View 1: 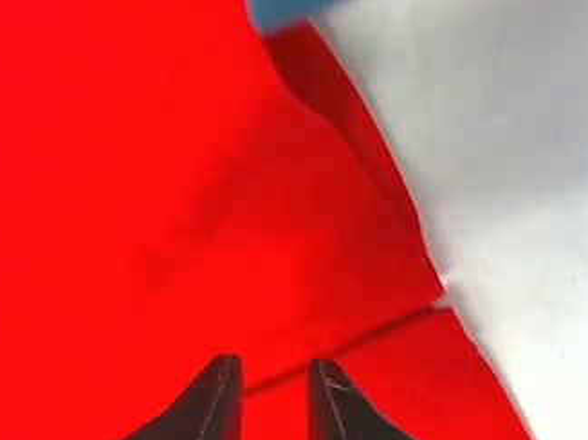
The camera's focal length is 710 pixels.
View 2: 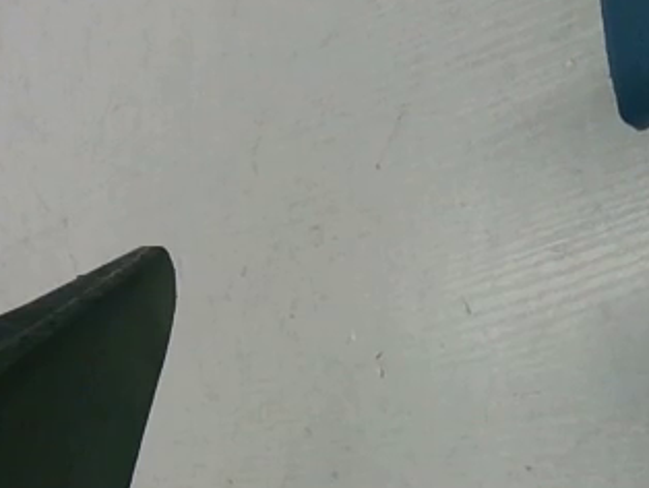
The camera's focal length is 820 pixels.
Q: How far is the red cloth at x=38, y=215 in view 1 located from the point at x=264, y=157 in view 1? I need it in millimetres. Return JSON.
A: {"value_mm": 62}
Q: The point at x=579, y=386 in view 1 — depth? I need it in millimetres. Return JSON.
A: {"value_mm": 197}
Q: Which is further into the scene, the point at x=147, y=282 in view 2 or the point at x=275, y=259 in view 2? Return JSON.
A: {"value": "point at x=275, y=259 in view 2"}
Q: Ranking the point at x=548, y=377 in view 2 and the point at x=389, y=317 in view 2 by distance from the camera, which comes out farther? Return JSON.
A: {"value": "point at x=389, y=317 in view 2"}
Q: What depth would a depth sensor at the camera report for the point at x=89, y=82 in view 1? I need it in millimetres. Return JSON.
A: {"value_mm": 172}
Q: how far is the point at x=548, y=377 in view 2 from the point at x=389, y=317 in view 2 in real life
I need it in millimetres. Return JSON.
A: {"value_mm": 59}
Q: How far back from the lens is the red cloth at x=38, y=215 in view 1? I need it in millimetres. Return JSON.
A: {"value_mm": 187}
